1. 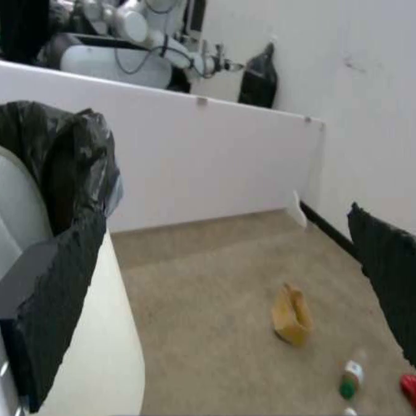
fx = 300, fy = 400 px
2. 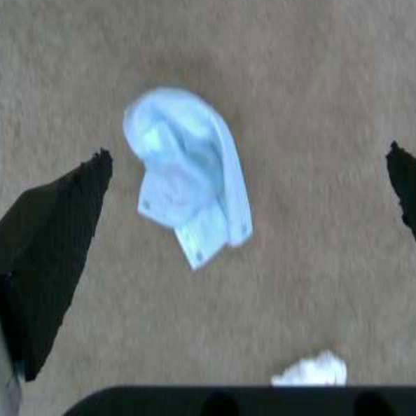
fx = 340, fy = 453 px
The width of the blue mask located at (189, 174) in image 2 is 0.086 m.
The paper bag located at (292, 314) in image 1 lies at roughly 0.965 m from the camera.
